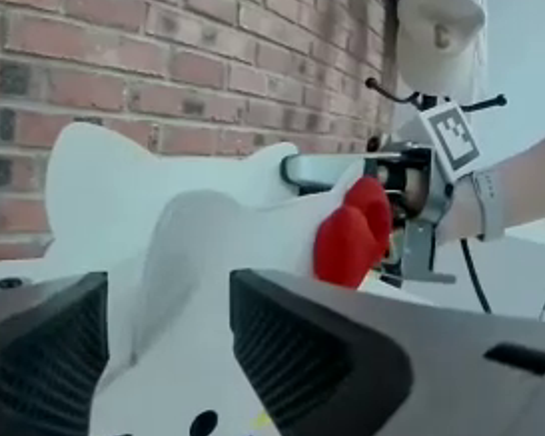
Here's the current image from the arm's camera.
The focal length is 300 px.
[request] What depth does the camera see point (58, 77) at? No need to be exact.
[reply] 28 cm
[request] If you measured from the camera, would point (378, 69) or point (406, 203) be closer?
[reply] point (406, 203)
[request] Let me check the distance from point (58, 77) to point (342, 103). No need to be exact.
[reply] 75 cm
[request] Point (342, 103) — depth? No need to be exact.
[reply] 84 cm
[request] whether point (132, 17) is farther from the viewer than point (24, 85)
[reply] yes
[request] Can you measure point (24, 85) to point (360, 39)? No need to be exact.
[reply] 91 cm
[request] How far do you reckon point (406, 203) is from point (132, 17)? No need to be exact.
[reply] 40 cm
